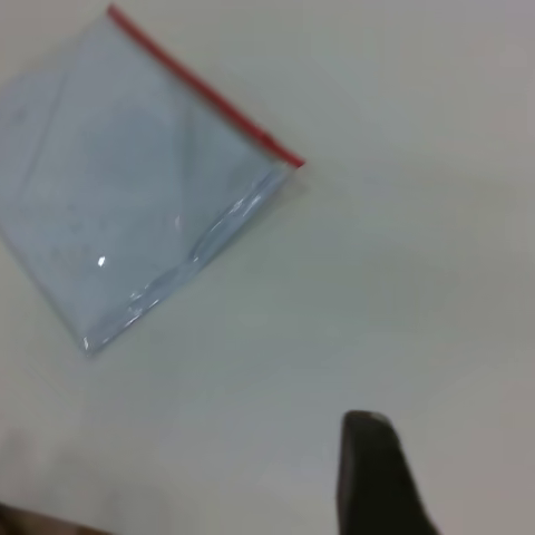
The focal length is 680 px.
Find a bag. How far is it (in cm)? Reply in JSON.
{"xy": [108, 167], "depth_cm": 61.7}
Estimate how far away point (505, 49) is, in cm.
56.9
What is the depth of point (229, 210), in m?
0.566
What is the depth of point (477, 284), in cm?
48.8
